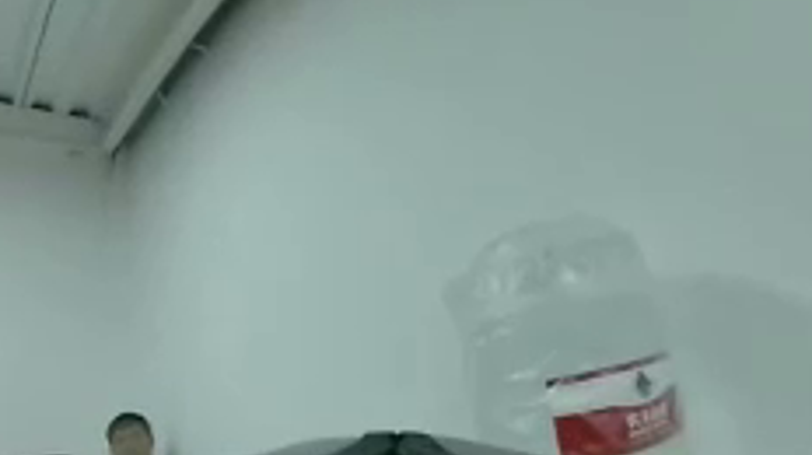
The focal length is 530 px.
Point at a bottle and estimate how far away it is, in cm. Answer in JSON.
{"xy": [561, 313], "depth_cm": 58.4}
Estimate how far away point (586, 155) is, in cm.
87.2
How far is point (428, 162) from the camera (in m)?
1.141
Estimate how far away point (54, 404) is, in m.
2.207
